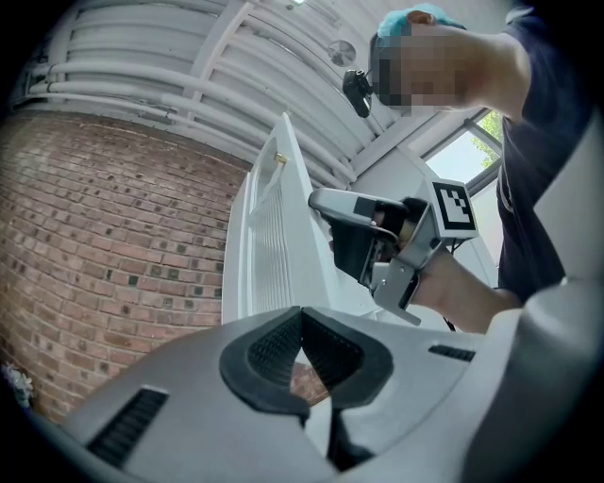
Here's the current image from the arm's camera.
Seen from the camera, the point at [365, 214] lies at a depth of 13.8 cm.
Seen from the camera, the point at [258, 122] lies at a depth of 87.8 cm.
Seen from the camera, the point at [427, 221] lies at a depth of 10.3 cm.
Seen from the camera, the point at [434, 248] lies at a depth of 9.9 cm.
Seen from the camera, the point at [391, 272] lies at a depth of 12.6 cm.
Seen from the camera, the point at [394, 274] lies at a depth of 12.4 cm.
